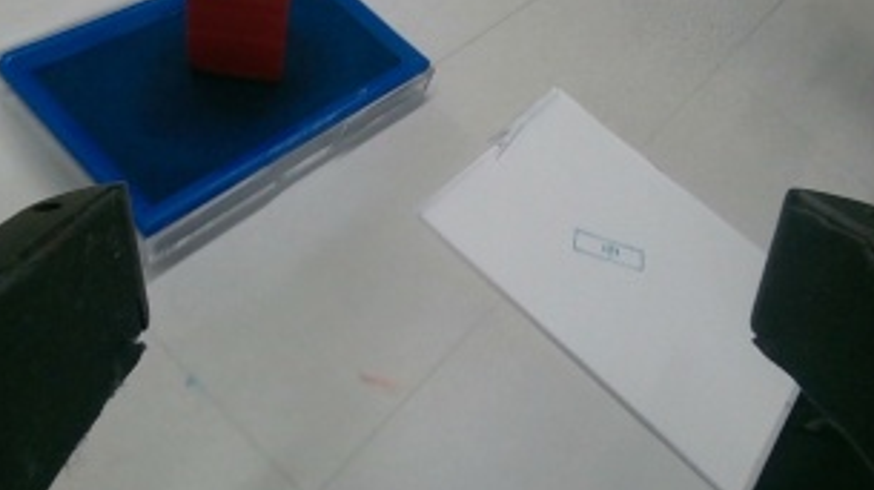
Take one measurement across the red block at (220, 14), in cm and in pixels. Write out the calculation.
True span ≈ 3.3 cm
Edges: (184, 14), (287, 14)
Apparent span = 287 - 184 = 103 px
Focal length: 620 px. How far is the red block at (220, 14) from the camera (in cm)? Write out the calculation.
Depth = focal length × true span / apparent span = 620 × 3.3 / 103 = 19.9 cm
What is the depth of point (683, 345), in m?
0.24
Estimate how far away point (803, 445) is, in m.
0.23
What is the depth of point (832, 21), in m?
0.39
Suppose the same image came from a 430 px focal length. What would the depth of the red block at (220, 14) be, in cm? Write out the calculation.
Depth = focal length × true span / apparent span = 430 × 3.3 / 103 = 13.8 cm
